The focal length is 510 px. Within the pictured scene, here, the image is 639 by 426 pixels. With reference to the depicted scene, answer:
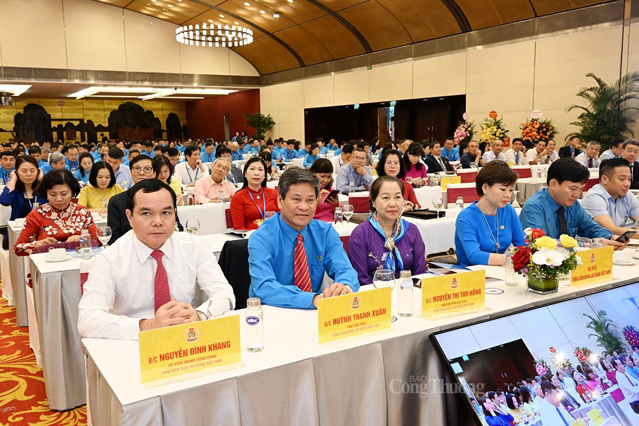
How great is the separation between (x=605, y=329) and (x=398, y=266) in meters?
1.04

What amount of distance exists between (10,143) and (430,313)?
21392mm

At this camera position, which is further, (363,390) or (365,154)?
(365,154)

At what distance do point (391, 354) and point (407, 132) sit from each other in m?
14.7

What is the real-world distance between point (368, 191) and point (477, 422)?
14.0ft

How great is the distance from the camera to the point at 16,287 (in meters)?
4.12

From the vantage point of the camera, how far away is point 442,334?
5.57 ft

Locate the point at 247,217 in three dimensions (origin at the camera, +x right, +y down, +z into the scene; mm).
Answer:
(-599, 34, 4273)

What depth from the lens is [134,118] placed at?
84.2 ft

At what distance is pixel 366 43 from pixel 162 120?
1452 cm

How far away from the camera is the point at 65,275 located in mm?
2875

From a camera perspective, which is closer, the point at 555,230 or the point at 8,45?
the point at 555,230

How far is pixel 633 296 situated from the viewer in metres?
2.20

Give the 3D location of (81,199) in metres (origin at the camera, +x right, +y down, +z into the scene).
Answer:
(-2.24, -0.12, 4.80)

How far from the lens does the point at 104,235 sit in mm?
3217

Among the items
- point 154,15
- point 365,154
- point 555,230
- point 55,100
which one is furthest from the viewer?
point 55,100

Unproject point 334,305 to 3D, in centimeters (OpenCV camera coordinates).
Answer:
(5, 31, 170)

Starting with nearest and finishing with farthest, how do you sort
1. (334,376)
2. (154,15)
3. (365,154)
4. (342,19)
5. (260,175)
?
(334,376), (260,175), (365,154), (342,19), (154,15)

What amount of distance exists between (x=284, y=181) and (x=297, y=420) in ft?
3.73

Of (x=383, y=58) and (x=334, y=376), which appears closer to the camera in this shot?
(x=334, y=376)

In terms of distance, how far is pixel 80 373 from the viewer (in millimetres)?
2977

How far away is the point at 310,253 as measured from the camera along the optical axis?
247 centimetres

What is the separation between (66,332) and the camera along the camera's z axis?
2.92 metres
